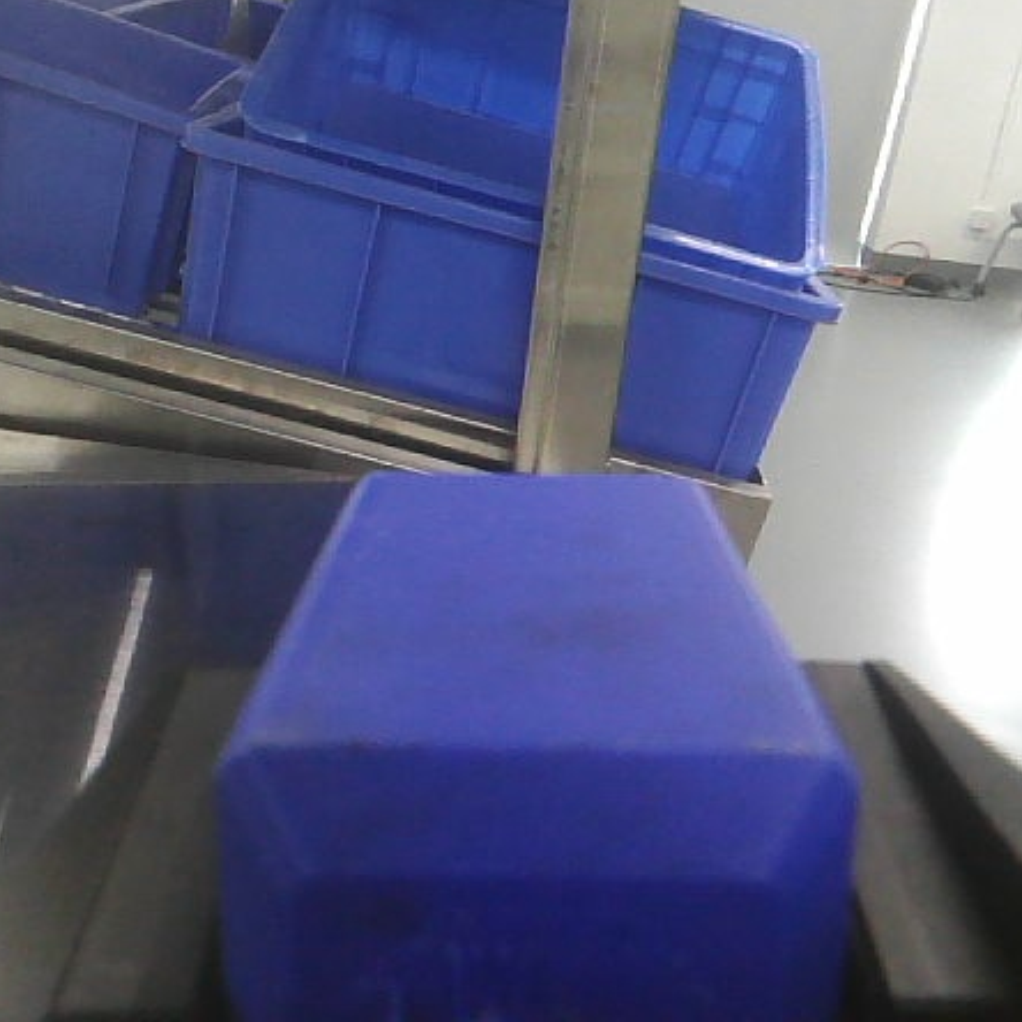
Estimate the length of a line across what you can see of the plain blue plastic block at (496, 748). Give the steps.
Physical span ≈ 3.9 cm
Endpoints: (229, 748), (841, 748)
Span in pixels = 841 − 229 = 612 px
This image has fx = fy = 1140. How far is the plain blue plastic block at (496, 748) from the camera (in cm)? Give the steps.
Depth = focal length × physical span / span in pixels = 1140 × 3.9 / 612 = 7.3 cm
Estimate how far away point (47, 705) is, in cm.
50.8
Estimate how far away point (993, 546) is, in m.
2.535
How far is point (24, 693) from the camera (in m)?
0.515
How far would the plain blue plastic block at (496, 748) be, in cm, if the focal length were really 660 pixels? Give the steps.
Depth = focal length × physical span / span in pixels = 660 × 3.9 / 612 = 4.2 cm
